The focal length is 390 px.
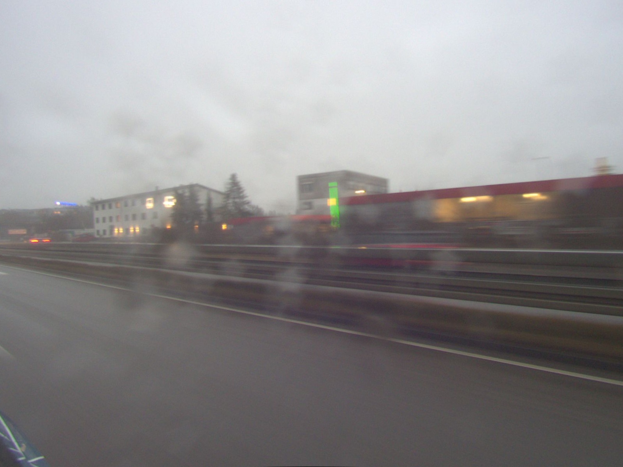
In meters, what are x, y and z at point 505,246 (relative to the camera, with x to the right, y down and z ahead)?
(2.76, 0.19, 5.51)

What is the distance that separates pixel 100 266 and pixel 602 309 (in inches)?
647

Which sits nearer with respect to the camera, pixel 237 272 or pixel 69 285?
pixel 237 272

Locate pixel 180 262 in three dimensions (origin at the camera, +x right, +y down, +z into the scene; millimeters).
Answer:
(-3669, 798, 10936)

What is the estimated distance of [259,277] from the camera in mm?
8668

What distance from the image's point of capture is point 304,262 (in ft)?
27.2

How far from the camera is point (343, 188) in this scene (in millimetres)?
69828

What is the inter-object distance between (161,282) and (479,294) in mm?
9263

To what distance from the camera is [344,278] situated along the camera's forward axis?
23.5ft

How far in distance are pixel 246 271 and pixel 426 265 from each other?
4.36 m

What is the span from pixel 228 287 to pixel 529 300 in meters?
7.25

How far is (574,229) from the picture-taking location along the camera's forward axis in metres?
16.9

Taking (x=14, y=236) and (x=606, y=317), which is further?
(x=14, y=236)

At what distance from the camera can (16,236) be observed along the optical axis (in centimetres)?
7480

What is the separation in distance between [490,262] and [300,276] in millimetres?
3653

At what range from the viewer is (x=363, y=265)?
7337 millimetres

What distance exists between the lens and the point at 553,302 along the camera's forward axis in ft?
16.2

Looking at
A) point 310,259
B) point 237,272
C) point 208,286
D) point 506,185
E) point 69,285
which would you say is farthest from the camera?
point 506,185

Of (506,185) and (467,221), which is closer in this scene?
(467,221)

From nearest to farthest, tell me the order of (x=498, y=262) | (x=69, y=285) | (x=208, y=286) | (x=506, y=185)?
(x=498, y=262) < (x=208, y=286) < (x=69, y=285) < (x=506, y=185)

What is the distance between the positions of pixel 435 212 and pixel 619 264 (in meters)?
19.0

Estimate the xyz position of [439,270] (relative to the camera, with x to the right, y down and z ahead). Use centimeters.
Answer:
(220, 62, 667)

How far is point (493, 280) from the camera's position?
5778mm
